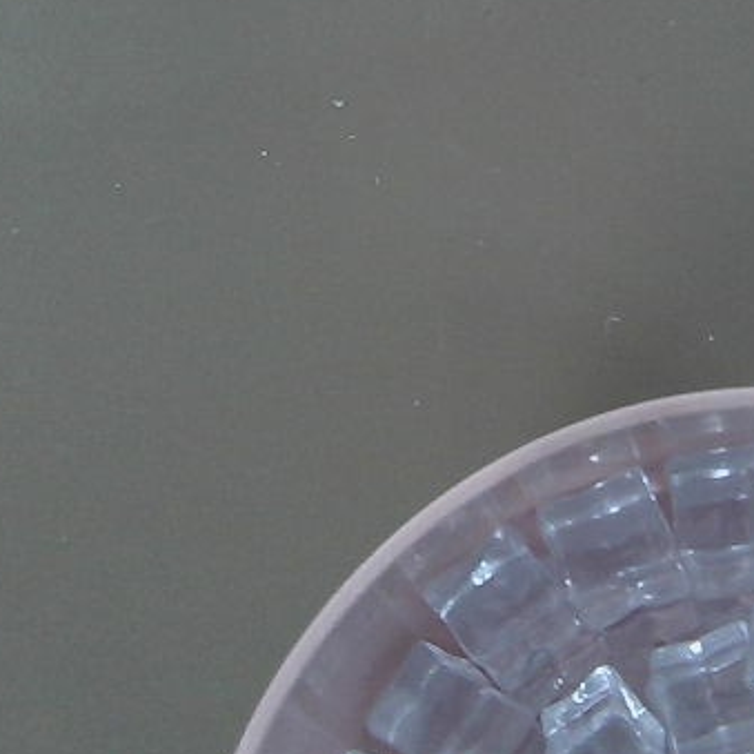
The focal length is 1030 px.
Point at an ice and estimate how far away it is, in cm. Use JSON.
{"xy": [730, 490], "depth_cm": 20.3}
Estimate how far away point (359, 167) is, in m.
0.28
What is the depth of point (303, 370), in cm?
27.6
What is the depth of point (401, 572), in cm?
18.6
